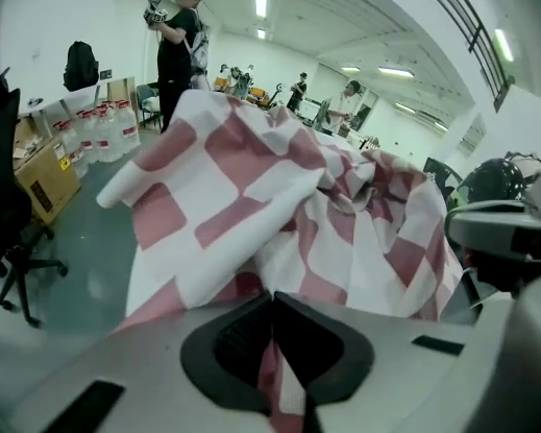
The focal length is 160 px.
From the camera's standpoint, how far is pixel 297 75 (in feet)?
15.86

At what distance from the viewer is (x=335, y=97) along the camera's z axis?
2.01 m

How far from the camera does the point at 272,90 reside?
206.62 inches

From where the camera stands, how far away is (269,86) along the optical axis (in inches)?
203.35

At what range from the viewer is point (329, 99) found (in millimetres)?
2071

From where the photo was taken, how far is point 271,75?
486.8 cm

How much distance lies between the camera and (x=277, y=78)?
495.1cm

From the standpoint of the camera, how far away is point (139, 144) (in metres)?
1.42

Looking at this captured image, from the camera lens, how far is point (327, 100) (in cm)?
209.4
